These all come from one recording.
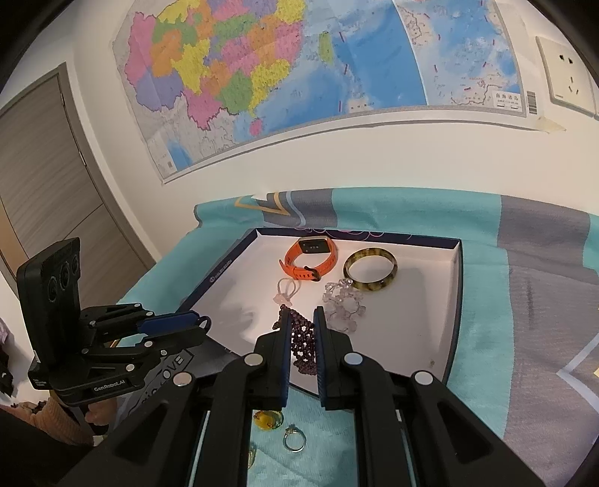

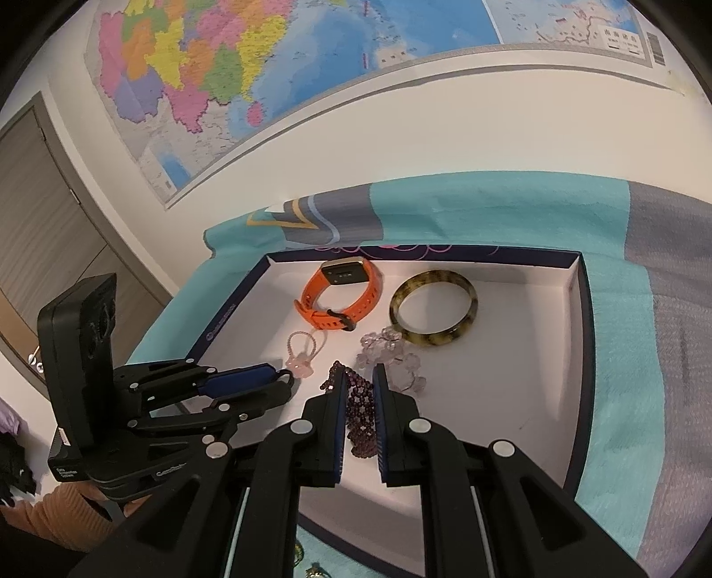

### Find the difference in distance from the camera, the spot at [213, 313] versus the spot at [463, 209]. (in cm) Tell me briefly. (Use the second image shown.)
The gap is 10.6 cm.

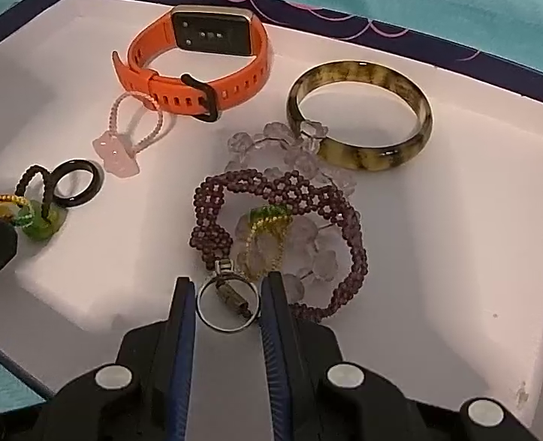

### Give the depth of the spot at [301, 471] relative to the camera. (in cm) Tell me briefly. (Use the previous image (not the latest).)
It's roughly 6.4 cm from the lens.

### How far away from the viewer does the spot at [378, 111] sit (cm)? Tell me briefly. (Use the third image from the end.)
It's about 23.8 cm away.

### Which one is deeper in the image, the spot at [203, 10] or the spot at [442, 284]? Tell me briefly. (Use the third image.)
It would be the spot at [203, 10].

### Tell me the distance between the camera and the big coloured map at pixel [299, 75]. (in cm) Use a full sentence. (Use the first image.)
The camera is 24.8 cm from the big coloured map at pixel [299, 75].

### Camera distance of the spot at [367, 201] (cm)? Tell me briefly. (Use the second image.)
About 27.3 cm from the camera.

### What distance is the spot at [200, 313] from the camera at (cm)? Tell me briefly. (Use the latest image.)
Maybe 13.9 cm.

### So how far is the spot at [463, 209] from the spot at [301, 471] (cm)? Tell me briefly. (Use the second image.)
Best guess: 23.5 cm.

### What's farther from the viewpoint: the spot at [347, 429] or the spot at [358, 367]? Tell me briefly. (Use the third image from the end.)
Probably the spot at [347, 429].

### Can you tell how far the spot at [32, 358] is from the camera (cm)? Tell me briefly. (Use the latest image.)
About 12.7 cm from the camera.

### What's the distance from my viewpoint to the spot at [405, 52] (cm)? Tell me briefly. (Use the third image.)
I'd say 18.9 cm.

